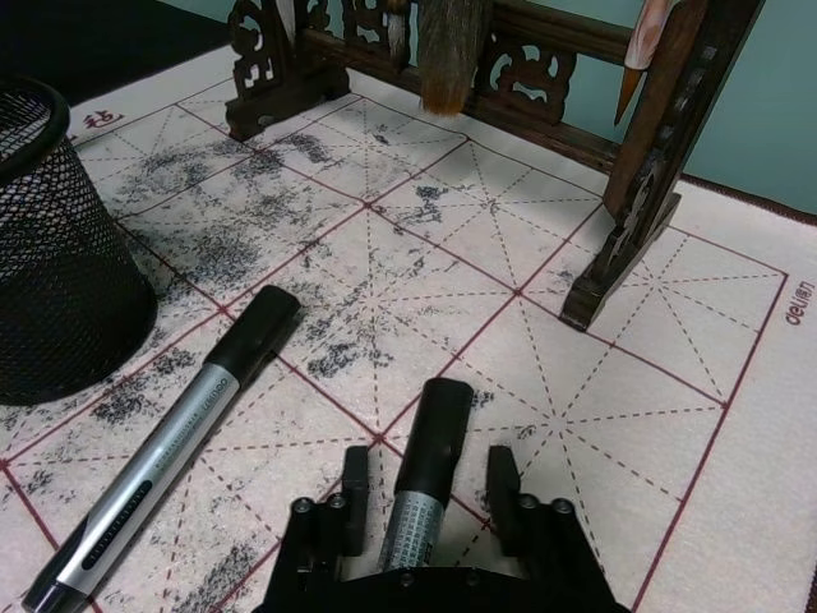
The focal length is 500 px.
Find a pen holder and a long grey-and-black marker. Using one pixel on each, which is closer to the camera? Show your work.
Pen holder: at (78, 303), depth ≈ 18.7 cm
Long grey-and-black marker: at (86, 556), depth ≈ 15.2 cm
Depths: 15.2 < 18.7
Closer to the camera: long grey-and-black marker
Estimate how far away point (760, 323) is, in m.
0.229
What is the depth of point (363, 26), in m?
0.278
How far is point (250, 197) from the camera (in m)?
0.293
